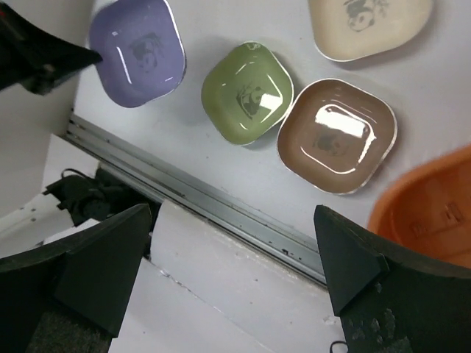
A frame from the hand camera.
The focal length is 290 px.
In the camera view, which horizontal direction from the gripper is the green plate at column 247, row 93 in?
right

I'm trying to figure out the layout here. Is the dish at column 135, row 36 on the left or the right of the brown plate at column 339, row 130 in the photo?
left

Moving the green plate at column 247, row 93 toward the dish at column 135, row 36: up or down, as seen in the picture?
up

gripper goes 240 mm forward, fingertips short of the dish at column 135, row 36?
yes

